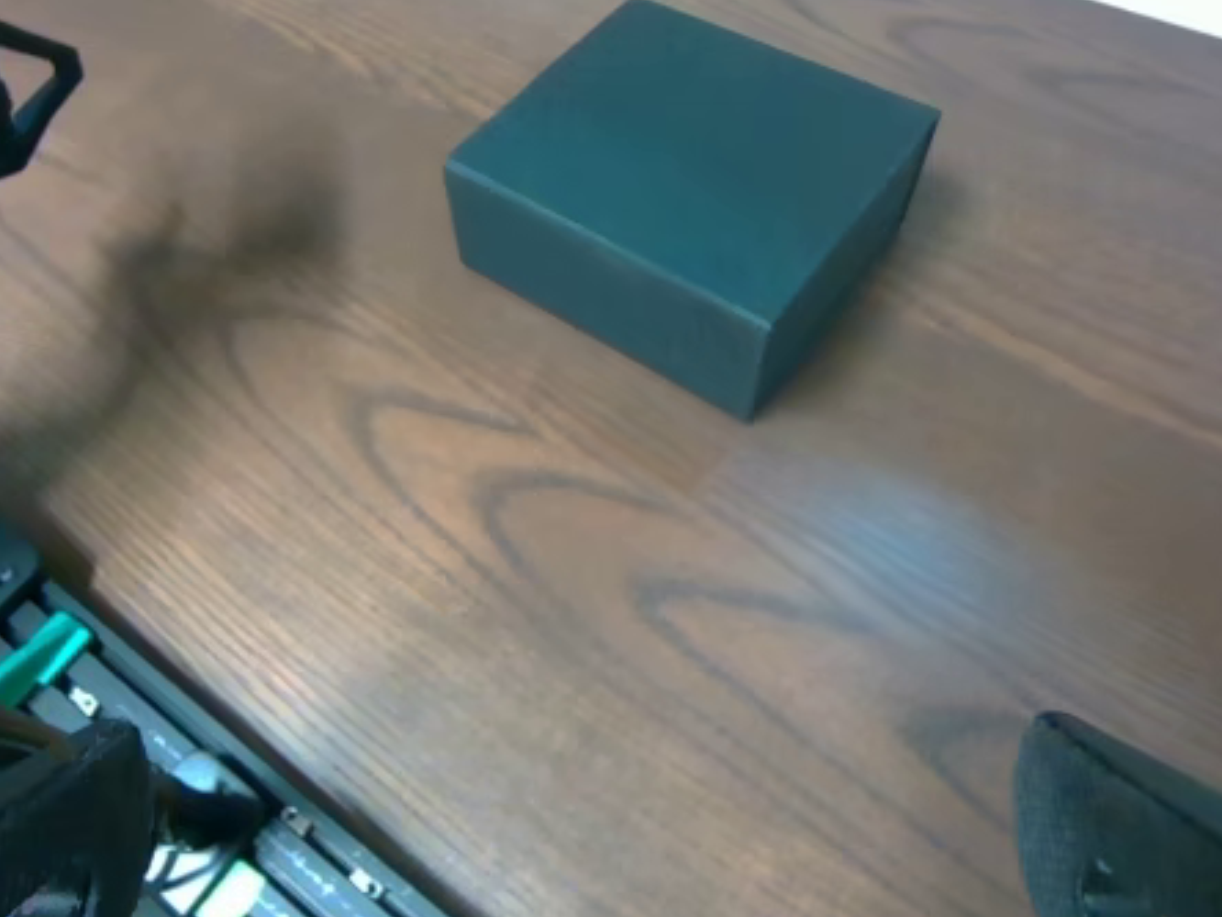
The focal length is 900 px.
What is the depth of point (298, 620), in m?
0.435
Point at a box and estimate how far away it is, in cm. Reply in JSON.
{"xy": [678, 185], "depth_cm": 45.2}
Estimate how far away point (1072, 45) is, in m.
0.619
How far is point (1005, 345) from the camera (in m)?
0.493
